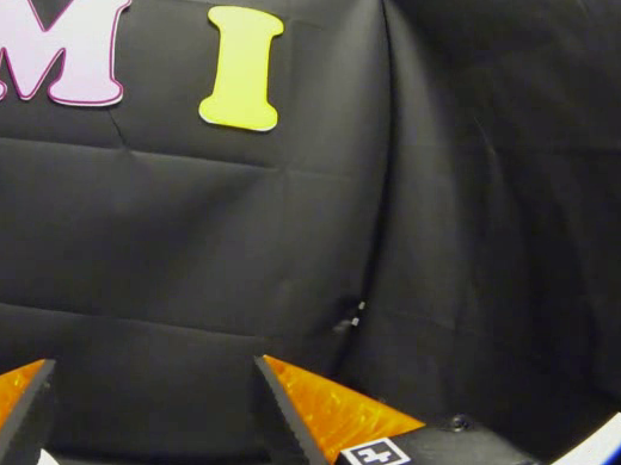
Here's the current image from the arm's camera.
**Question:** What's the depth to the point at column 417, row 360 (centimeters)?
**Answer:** 82.5 cm.

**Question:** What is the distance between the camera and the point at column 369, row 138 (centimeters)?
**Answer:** 88.1 cm.

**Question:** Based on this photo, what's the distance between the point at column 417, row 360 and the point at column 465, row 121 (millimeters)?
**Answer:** 589 mm.

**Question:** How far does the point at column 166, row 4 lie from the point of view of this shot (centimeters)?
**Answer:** 66.9 cm.

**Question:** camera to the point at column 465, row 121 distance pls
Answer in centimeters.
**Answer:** 79.1 cm.

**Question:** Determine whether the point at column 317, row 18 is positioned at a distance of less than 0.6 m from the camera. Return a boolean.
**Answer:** False

